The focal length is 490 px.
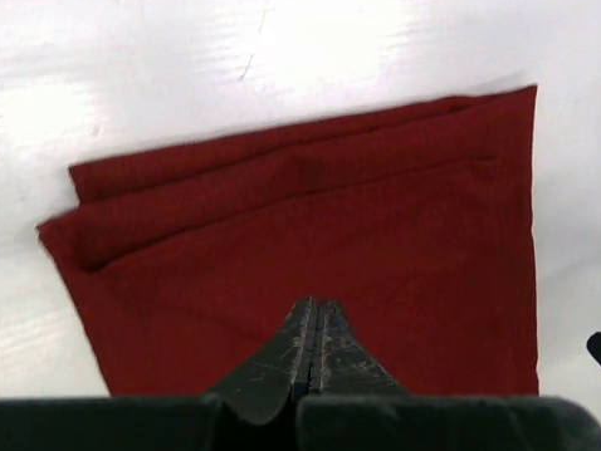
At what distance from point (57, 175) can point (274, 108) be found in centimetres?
10.1

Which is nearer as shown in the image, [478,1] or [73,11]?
[73,11]

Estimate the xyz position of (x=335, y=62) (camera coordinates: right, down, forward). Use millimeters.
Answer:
(17, -80, 244)

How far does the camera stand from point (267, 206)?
245mm

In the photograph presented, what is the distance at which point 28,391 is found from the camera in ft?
0.777

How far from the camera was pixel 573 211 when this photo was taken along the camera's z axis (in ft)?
1.021

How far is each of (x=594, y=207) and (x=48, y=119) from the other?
0.320 metres

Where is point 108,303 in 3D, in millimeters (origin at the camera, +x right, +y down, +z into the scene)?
(-89, 37, 235)

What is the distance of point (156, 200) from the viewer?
9.05 inches

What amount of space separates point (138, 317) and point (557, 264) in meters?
0.263

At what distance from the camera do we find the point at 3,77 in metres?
0.208

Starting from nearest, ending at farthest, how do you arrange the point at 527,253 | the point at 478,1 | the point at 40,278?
the point at 40,278 → the point at 478,1 → the point at 527,253

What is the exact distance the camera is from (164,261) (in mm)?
238

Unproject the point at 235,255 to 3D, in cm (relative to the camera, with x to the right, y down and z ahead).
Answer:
(-3.2, 1.5, 24.7)

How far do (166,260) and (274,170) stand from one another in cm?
6.7

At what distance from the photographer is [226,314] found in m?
0.253

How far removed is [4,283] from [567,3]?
326 millimetres

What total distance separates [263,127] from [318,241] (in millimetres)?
64

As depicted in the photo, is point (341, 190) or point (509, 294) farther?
point (509, 294)

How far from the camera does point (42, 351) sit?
235 millimetres

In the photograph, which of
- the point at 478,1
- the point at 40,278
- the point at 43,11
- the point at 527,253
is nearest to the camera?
the point at 43,11

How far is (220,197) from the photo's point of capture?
0.238 metres

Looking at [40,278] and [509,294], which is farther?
[509,294]
